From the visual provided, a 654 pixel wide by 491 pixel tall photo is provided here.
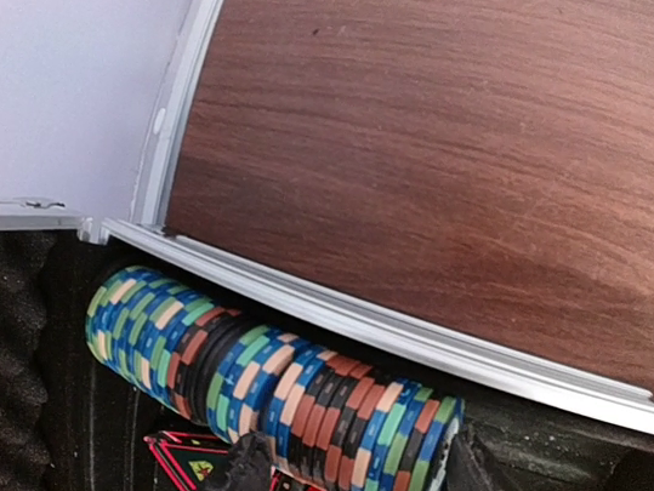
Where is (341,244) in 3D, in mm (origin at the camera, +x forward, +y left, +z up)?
(132, -5, 0)

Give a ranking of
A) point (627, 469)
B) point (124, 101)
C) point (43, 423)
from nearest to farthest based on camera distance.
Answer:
point (627, 469), point (43, 423), point (124, 101)

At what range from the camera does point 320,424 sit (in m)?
0.09

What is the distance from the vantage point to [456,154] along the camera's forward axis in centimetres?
12.0

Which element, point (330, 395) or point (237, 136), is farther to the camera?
point (237, 136)

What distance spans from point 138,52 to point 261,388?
19.2cm

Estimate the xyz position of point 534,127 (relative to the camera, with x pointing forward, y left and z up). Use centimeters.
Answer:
(11.1, -6.4, 3.7)

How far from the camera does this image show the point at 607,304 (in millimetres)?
103

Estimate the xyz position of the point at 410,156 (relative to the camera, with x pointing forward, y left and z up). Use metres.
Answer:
(0.125, -0.026, 0.028)

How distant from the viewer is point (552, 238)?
0.11 metres

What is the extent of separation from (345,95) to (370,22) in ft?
0.10

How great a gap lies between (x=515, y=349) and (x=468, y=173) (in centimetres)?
5.6

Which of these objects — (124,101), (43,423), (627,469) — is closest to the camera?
(627,469)

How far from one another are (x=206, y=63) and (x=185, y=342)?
0.11 metres

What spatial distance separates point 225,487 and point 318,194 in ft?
0.31

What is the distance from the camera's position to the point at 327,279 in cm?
13.5

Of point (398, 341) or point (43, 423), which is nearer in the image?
point (398, 341)

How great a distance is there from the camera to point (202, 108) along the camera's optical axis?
6.01 inches

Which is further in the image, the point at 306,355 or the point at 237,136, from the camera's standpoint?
the point at 237,136

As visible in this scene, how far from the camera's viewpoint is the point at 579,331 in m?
0.11

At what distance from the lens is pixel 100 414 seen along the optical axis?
0.13 m

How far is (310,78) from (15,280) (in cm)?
12.5

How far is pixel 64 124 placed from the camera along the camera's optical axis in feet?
0.55
